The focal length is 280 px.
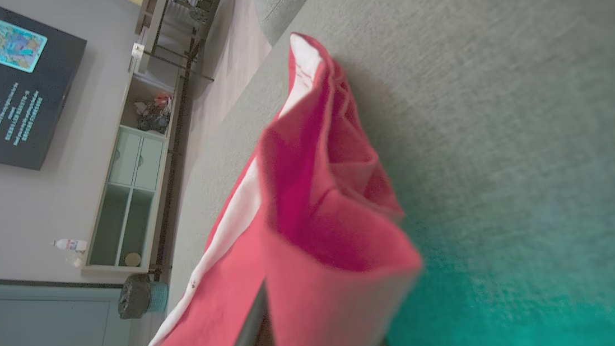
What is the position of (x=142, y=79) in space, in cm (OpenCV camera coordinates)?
(-132.6, -75.3, 225.8)

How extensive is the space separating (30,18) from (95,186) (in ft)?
4.85

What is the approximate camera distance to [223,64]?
1923 millimetres

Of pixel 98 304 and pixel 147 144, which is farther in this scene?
pixel 98 304

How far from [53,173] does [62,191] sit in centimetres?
14.2

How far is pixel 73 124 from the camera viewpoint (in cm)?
211.9

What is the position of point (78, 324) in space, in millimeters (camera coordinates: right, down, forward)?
(-2234, 1473, 2522)

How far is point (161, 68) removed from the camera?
2368 millimetres

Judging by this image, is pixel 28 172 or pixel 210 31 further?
pixel 210 31

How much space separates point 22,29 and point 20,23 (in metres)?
0.06

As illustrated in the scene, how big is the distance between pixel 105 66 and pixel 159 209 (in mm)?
1460

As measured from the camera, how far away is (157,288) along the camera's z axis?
68.77 inches

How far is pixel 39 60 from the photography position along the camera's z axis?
2.10 metres

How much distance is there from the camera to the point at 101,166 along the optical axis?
211.7 centimetres

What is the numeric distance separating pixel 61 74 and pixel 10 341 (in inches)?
92.93

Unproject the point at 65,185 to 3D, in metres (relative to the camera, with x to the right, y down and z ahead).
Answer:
(-1.731, 0.089, 1.937)

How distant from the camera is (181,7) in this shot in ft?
9.32

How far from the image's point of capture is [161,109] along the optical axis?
2386 millimetres

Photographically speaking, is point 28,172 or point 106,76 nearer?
point 28,172

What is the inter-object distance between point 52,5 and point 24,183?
5.347 ft

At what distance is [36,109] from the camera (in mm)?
1967
